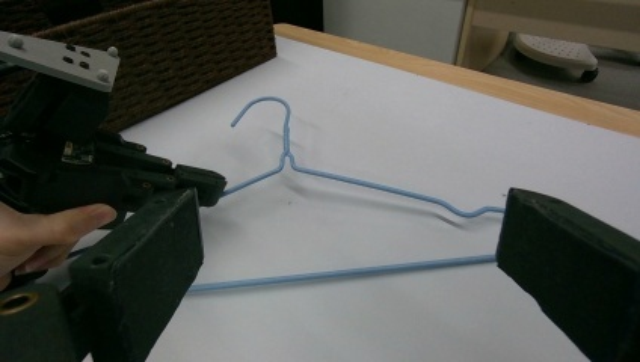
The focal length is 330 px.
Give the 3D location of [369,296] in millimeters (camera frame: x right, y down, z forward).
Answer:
(33, 78, 220)

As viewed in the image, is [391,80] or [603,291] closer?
[603,291]

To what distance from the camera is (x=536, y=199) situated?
0.271 feet

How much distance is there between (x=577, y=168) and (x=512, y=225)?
0.879 feet

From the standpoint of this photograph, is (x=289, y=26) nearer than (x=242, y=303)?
No

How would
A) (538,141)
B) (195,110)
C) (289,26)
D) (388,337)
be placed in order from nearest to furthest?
(388,337), (538,141), (195,110), (289,26)

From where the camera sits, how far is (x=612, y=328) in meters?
0.064

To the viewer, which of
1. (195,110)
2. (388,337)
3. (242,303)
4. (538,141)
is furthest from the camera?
(195,110)

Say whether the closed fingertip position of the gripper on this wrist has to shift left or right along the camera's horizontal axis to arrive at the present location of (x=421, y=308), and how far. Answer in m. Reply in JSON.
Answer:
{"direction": "right", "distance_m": 0.057}

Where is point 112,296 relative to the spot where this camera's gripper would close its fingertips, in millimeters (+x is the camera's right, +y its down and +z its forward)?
(-45, 14, -55)

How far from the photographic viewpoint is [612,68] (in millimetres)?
1526

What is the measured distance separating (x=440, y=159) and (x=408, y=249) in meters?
0.112

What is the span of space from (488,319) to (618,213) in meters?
0.147

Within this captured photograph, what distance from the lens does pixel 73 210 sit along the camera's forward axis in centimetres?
19.1

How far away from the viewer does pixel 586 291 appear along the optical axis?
0.224ft

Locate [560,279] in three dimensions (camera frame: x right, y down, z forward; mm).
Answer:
(55, 23, 74)

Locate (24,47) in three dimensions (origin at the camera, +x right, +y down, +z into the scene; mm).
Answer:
(-138, -62, 153)

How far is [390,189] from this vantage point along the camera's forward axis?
28.8 centimetres

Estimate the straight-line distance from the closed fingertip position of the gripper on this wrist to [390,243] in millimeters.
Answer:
151

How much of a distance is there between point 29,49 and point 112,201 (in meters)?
0.091

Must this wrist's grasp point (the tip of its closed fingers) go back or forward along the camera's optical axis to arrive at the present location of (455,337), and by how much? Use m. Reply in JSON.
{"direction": "forward", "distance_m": 0.084}

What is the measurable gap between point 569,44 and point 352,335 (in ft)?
6.237

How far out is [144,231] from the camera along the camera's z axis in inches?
2.67

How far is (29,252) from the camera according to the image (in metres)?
0.187

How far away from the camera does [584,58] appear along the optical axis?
1.421 m

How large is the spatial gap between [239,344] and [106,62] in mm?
185

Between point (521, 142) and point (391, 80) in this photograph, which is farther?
point (391, 80)
